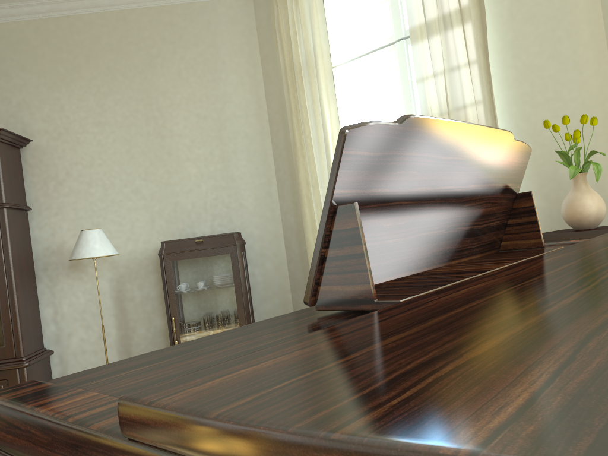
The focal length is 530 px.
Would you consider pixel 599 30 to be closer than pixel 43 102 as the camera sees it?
Yes

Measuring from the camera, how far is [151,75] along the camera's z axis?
4.69 meters

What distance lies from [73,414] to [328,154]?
365cm

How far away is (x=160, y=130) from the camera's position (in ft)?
15.4

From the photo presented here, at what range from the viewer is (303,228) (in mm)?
4547

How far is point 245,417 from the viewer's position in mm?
258

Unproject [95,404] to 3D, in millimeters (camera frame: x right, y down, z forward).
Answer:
(-165, 140, 417)

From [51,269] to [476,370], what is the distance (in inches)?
193

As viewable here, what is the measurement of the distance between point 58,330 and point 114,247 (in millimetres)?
1034

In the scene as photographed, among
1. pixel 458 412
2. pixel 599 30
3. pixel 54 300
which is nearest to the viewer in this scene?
pixel 458 412

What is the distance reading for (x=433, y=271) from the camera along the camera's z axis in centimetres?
102

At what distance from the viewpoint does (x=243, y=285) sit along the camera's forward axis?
415cm

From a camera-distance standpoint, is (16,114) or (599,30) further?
(16,114)

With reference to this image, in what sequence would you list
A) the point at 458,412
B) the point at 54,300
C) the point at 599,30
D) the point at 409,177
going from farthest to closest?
the point at 54,300
the point at 599,30
the point at 409,177
the point at 458,412

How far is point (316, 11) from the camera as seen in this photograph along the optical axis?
405 centimetres

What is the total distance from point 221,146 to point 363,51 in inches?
58.0

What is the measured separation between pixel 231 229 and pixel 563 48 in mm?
2901

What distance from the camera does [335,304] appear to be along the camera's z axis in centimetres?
75

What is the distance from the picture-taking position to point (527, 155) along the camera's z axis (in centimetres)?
122

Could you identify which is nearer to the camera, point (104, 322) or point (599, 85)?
point (599, 85)

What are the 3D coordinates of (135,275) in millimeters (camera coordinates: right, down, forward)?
(-1490, 416, 4644)

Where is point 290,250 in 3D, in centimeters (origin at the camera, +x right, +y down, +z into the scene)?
(-12, 20, 467)

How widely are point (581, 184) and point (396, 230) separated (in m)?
2.27
